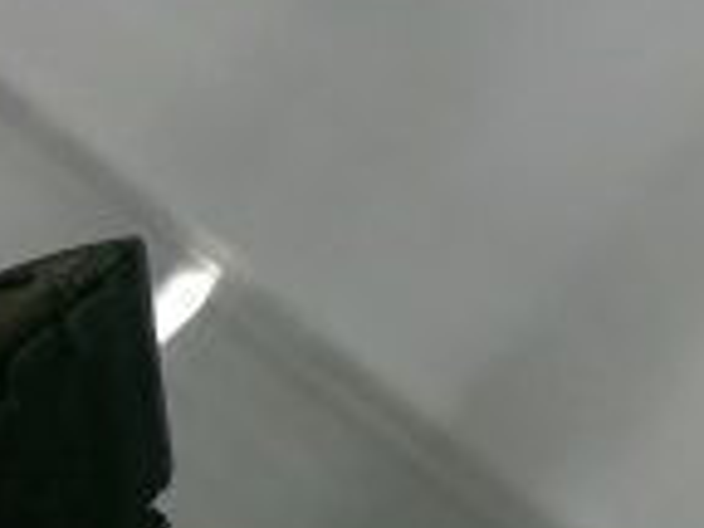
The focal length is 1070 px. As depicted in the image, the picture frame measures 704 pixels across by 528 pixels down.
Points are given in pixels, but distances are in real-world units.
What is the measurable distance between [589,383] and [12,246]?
131 mm

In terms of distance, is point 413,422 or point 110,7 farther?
point 110,7

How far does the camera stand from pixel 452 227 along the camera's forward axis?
242 mm

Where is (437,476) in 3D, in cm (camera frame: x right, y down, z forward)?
(1.9, 4.6, 23.1)

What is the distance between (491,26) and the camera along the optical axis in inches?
9.90

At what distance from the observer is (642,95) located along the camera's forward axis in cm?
24.3

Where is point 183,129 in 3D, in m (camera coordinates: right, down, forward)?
(-0.037, -0.031, 0.256)

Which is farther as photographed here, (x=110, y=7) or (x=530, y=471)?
(x=110, y=7)

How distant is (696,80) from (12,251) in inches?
6.28

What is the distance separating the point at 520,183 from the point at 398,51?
0.043 metres

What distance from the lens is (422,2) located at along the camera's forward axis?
25.5cm

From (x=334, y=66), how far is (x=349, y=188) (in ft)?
0.099

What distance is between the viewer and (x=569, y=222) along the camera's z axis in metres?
0.239

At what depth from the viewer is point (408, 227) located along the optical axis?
0.243 m

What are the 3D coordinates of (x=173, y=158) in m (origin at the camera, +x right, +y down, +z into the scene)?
(-0.038, -0.024, 0.255)

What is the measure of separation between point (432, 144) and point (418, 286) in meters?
0.033

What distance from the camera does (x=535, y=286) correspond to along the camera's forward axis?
0.237 metres

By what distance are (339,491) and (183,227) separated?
2.70 inches

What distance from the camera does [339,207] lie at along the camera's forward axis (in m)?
0.247

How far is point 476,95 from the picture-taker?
0.815 feet

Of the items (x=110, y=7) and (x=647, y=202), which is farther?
(x=110, y=7)
